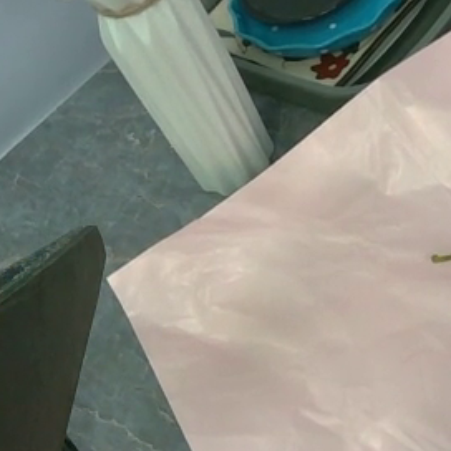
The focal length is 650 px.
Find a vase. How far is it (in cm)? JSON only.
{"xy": [160, 37], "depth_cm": 46.4}
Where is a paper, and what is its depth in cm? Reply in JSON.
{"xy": [319, 358], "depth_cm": 48.4}
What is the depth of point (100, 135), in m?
0.711
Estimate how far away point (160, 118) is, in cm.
53.0
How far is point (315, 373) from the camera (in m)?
0.478
